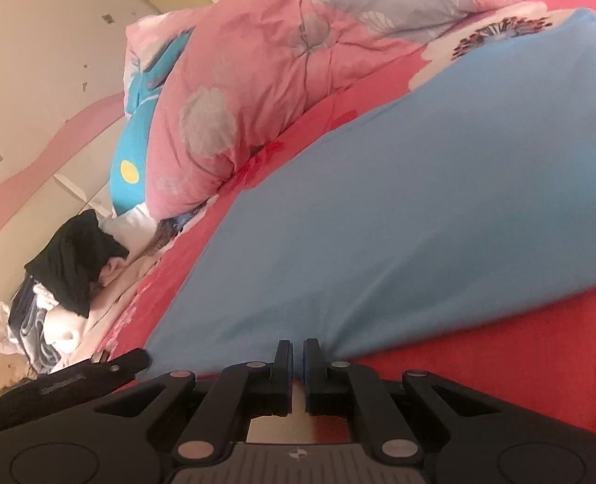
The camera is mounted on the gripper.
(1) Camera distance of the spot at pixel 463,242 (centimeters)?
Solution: 13.3 centimetres
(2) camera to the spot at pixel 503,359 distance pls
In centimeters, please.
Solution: 9.0 centimetres
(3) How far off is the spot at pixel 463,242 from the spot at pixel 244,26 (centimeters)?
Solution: 45.8 centimetres
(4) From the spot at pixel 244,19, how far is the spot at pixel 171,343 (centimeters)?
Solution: 44.0 centimetres
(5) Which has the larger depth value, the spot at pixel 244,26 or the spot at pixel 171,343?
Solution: the spot at pixel 244,26
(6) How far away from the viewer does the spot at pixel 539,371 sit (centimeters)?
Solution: 7.8 centimetres
